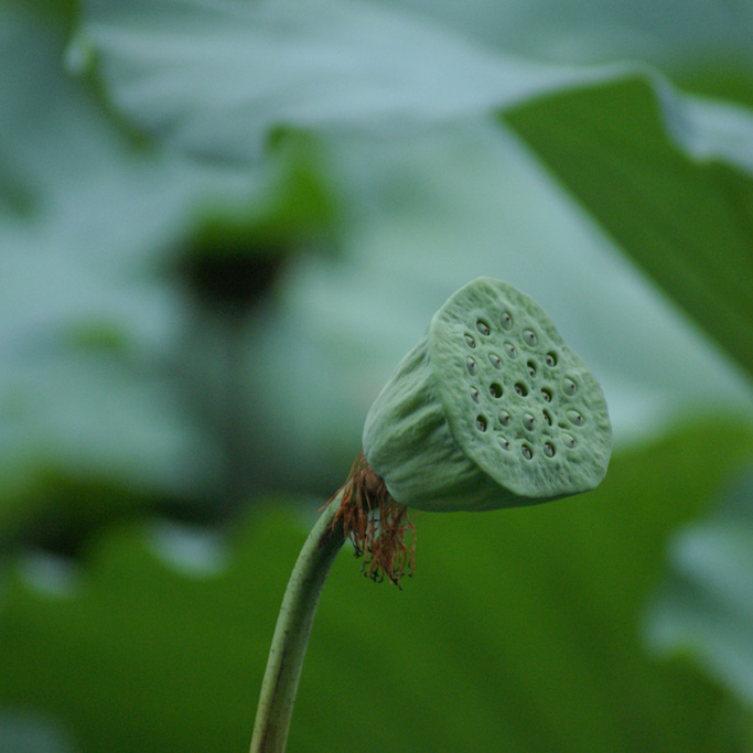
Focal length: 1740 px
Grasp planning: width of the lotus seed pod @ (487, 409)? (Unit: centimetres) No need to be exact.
7
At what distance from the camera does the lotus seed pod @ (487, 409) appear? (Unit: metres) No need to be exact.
0.52
